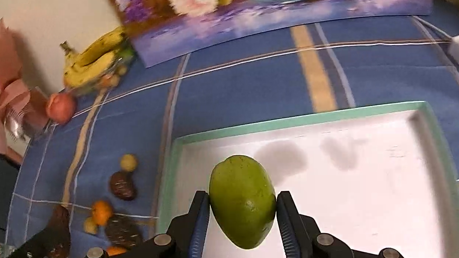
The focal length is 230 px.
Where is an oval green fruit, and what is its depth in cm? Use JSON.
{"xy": [242, 199], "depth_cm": 10.1}
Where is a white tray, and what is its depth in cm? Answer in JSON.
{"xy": [371, 172], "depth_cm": 19.5}
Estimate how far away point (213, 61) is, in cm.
35.2
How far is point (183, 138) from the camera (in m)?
0.252
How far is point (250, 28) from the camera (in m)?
0.350
